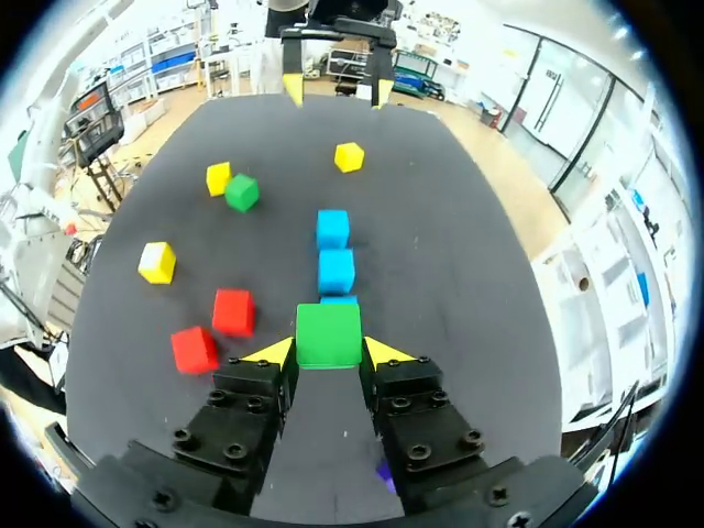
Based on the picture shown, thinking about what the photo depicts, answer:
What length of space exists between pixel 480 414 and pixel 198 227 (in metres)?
0.387

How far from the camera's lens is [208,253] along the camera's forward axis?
23.1 cm

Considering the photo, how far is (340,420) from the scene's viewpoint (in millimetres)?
161

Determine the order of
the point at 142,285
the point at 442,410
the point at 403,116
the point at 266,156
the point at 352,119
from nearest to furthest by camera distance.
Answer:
1. the point at 442,410
2. the point at 142,285
3. the point at 266,156
4. the point at 352,119
5. the point at 403,116

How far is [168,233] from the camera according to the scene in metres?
0.237

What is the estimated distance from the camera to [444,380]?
0.616ft

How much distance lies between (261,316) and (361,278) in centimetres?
10.7

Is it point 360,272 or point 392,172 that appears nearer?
point 360,272

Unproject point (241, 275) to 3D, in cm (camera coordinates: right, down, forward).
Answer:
(-9.7, 2.0, 22.3)

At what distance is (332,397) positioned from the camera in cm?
17.2

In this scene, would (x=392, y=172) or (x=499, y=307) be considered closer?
(x=499, y=307)

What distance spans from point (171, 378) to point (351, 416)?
169 mm

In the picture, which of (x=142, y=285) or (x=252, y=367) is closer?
(x=252, y=367)

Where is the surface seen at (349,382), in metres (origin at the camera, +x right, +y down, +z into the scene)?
(0.011, 0.111, 0.181)

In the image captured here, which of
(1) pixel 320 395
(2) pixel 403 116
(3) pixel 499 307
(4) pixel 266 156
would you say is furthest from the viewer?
(2) pixel 403 116

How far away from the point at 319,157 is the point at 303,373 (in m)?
0.306

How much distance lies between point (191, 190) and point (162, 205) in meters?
0.051

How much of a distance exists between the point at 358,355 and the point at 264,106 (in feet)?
1.850

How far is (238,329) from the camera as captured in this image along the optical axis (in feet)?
0.559

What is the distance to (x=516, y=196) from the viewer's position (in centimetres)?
187.0

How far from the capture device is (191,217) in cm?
25.4

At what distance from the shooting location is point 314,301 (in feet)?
0.720

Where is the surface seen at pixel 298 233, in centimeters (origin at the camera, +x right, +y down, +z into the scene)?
(-4.3, -2.5, 26.1)
